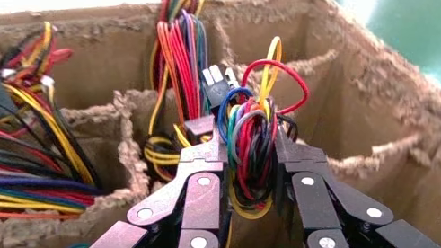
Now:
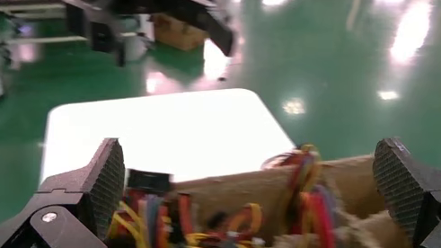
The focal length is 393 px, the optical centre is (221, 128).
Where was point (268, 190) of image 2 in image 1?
[123, 34]
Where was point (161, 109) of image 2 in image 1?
out of view
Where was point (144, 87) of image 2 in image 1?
out of view
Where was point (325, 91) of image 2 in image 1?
hidden
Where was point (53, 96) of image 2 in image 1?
out of view
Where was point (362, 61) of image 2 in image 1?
out of view
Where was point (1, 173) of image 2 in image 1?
out of view
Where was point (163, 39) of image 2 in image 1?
out of view
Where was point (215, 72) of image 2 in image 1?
out of view
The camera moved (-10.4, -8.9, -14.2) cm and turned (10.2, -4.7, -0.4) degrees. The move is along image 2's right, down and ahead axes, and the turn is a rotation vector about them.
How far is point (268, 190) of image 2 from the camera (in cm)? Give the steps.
Match in image 1: (123, 34)
Lens distortion: small
With the camera's turn undone = (123, 34) rotated by (-10.2, 4.7, 0.4) degrees = (159, 106)
Disparity in x = 159 - 268 = -109 px
Pixels from centre = 159 - 221 = -62 px
Depth = (focal length * move right - pixels from centre * move ahead) / disparity = (393 * (-10.4) - (-62) * (-14.2)) / (-109) = (-4087.2 - 880.4) / (-109) = -4967.6 / (-109) = 45.6 cm
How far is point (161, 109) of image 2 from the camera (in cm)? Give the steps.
Match in image 1: out of view, so can't triangulate
Estimated depth ≈ 107.7 cm
